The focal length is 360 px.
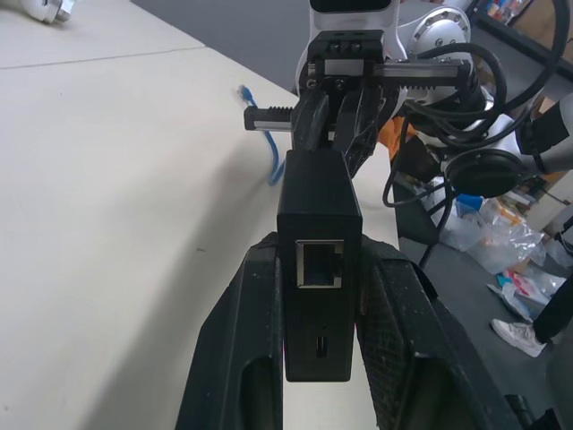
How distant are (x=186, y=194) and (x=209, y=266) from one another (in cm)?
7.1

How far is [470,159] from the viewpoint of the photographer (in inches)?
13.02

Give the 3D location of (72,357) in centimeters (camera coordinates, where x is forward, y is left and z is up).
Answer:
(15.1, 9.1, -6.0)

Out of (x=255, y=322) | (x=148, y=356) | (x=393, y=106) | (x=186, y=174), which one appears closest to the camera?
(x=255, y=322)

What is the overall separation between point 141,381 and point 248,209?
0.166 m

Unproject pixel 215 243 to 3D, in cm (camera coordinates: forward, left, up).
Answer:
(24.7, 4.9, -1.8)

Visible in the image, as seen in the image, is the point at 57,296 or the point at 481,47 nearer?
the point at 57,296

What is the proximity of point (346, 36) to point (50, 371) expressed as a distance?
0.704 ft

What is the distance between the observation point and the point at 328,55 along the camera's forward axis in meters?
0.192

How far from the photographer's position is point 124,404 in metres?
0.146

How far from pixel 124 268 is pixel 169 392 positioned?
7.3cm

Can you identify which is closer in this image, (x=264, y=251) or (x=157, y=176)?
(x=264, y=251)

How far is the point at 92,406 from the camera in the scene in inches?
5.55

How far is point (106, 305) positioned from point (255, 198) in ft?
0.543

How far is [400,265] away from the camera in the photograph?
0.243ft

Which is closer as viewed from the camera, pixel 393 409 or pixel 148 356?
pixel 393 409

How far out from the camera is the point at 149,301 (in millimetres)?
189

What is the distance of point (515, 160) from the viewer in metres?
0.322

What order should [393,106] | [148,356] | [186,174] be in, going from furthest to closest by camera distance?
[186,174] → [393,106] → [148,356]

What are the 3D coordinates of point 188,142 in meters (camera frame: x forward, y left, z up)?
(0.334, 0.092, 0.071)

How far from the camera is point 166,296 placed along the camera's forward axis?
0.195 m

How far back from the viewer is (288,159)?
0.110m

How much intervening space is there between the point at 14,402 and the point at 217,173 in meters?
0.218
